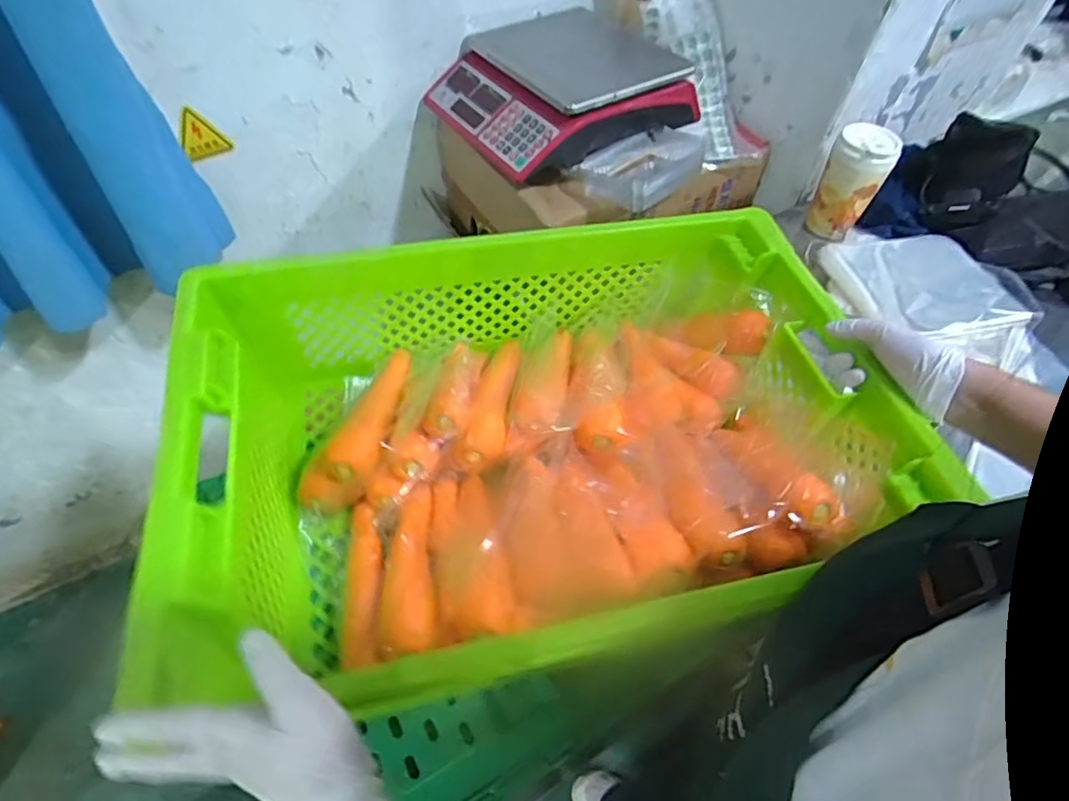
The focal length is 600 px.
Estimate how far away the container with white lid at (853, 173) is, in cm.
94.5
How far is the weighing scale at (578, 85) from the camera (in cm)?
93.1
